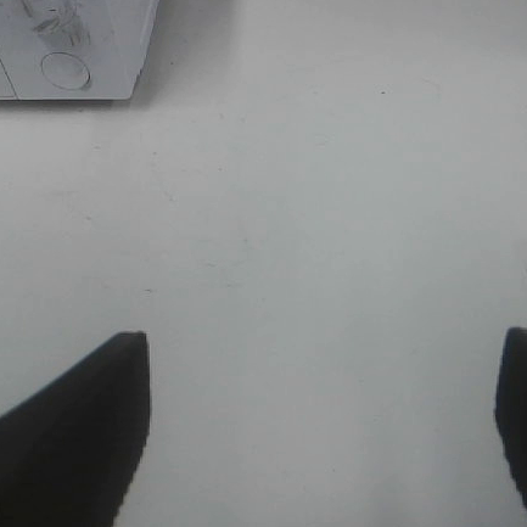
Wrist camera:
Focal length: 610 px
**Question:** Determine the displacement, expressed in the gripper frame, that brings the fingertips to the microwave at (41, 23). Reply in plain English.
**Answer:** Your fingertips get to the microwave if you move the hand 19.2 centimeters to the left, 4.5 centimeters up and 35.6 centimeters forward.

**Question:** Are my fingertips within 80 centimeters of the round button at (66, 72)? (Y/N)
**Answer:** Y

